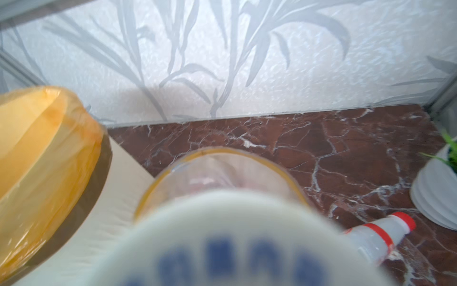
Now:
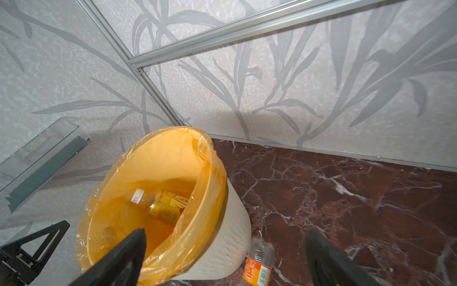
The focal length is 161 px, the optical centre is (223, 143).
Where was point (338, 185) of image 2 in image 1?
[245, 141]
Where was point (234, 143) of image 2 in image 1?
[150, 126]
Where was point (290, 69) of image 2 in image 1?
[180, 28]
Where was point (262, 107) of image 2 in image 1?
[167, 78]
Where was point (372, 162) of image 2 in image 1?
[268, 117]
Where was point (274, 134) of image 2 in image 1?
[188, 108]
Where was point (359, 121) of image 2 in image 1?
[251, 80]
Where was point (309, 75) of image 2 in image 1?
[199, 33]
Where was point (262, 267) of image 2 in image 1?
hidden
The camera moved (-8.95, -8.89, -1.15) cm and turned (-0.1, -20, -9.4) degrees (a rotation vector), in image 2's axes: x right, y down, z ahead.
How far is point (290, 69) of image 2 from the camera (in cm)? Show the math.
Same point in image 1: (180, 28)
Lens distortion: small, but non-square pixels can throw off triangulation
Estimated depth ≈ 39.9 cm
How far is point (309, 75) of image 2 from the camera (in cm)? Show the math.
Same point in image 1: (199, 33)
Lens distortion: small, but non-square pixels can throw off triangulation
Estimated depth ≈ 38.6 cm
